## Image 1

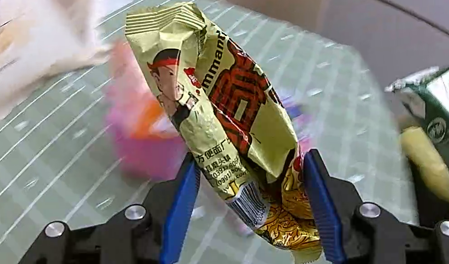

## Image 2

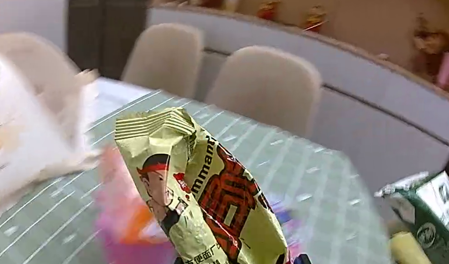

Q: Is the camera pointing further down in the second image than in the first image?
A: no
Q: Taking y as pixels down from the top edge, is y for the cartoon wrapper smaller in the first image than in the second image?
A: yes
